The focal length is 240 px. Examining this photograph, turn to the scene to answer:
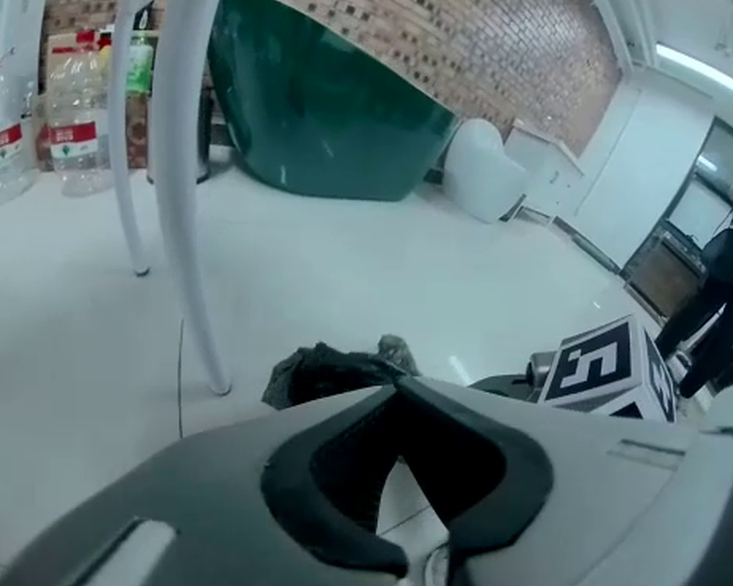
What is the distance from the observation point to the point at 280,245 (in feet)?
2.13

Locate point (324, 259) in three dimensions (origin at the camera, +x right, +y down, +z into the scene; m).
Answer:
(-0.119, -0.092, 0.669)

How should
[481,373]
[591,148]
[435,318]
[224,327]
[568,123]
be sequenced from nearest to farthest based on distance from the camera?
[224,327] → [481,373] → [435,318] → [568,123] → [591,148]

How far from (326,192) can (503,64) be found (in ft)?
5.62

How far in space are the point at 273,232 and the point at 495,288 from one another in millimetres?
827

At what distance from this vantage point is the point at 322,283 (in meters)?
0.60

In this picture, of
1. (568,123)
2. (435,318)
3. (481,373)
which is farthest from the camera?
(568,123)

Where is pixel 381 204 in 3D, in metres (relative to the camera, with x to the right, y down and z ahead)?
(0.070, -0.428, 1.102)

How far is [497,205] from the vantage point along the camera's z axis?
139.8 cm

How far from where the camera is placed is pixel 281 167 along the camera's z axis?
0.79 meters

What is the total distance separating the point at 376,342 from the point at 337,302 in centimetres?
13.3

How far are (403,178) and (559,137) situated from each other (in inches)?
95.90

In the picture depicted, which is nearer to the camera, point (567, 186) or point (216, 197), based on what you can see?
point (216, 197)

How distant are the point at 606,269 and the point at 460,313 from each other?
312.9cm

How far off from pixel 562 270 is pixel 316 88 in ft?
5.90

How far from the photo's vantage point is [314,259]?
65.5cm

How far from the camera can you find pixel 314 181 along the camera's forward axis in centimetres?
86.4

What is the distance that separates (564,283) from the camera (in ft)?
3.92

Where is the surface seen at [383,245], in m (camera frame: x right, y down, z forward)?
(0.058, -0.166, 0.825)

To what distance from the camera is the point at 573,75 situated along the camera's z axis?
1.26 m

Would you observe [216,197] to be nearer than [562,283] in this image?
Yes

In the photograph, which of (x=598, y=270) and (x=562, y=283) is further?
(x=598, y=270)

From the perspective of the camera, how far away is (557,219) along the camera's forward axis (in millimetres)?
2746
